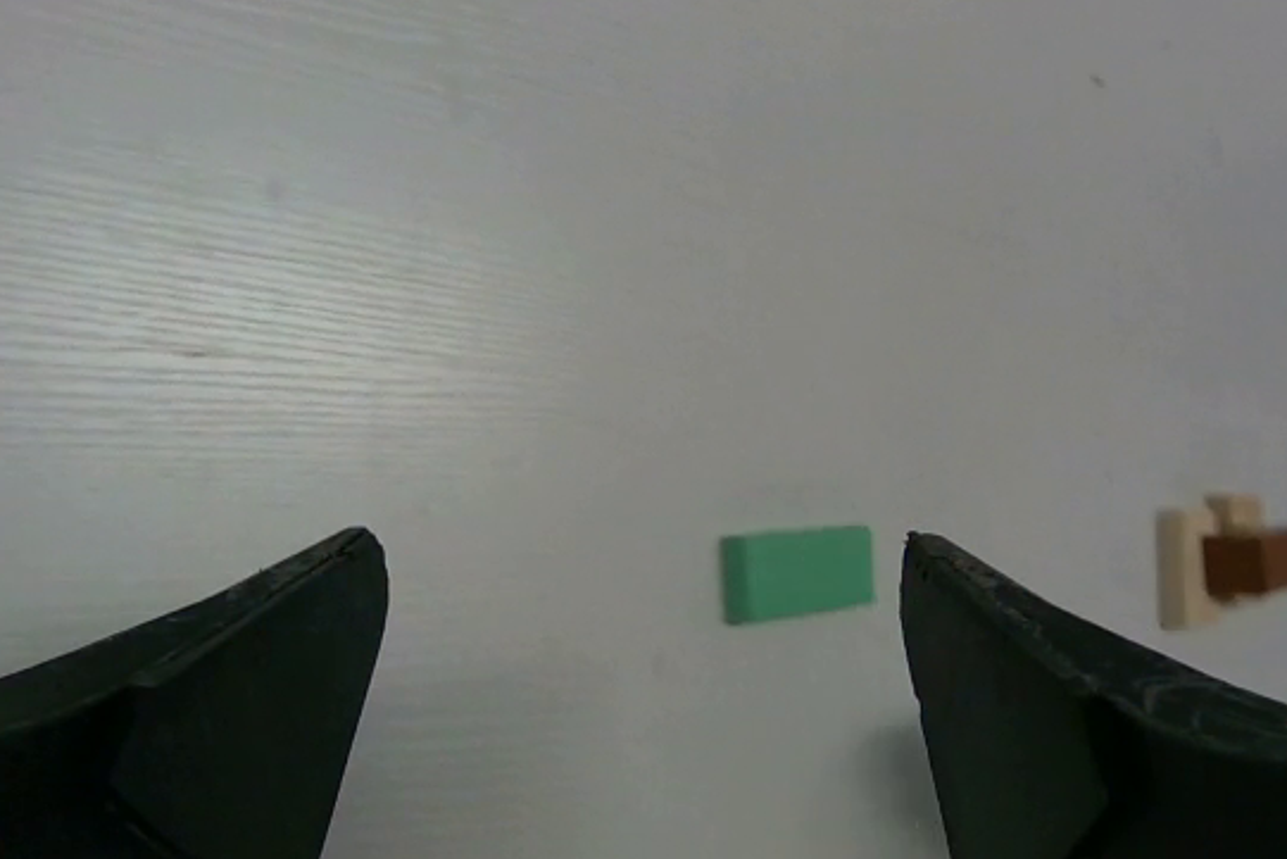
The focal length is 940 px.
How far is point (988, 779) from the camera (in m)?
0.108
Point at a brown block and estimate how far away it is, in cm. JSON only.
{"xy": [1247, 565], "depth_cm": 46.5}
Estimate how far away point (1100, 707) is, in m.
0.080
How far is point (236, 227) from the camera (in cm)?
25.7
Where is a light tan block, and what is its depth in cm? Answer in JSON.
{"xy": [1190, 605], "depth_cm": 46.9}
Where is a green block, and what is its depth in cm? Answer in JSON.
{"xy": [819, 569], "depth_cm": 34.6}
